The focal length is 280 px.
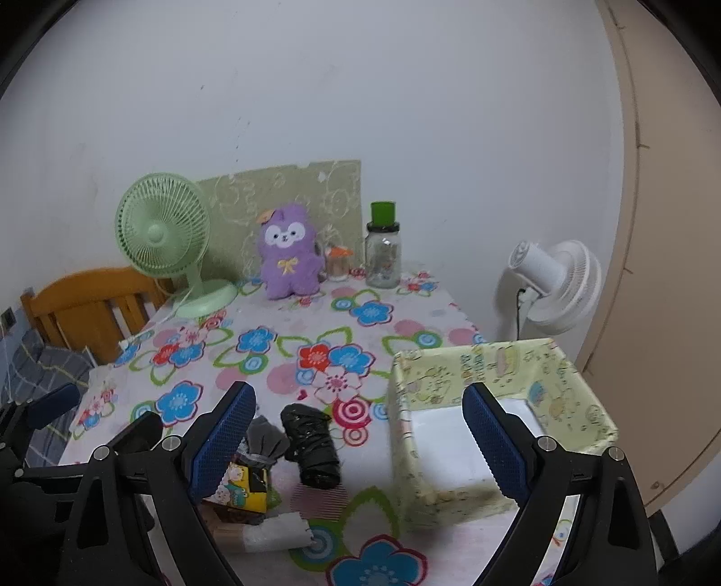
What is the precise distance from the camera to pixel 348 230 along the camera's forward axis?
0.695m

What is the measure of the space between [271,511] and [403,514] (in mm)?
132

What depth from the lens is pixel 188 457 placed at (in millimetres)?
60

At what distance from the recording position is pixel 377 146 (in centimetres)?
59.5

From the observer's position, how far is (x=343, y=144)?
0.584 meters

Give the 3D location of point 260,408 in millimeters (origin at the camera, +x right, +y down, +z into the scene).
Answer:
(-129, 131, 336)

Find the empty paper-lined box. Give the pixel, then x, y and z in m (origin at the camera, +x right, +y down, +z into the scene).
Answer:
(447, 447), at (0.097, 0.151, 0.266)

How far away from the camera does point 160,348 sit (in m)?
0.448

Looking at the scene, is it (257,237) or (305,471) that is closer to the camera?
(305,471)

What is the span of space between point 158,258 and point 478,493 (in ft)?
1.945

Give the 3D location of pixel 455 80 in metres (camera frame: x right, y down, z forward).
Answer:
(0.254, -0.596, 0.507)

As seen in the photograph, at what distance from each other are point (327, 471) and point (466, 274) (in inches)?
28.47

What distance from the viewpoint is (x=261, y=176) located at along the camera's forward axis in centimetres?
59.6

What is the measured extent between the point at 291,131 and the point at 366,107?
0.189 metres

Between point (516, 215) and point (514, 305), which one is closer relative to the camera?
point (516, 215)

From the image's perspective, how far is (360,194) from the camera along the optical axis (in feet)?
2.145

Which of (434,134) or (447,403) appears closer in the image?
(447,403)

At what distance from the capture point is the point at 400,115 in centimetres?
55.7
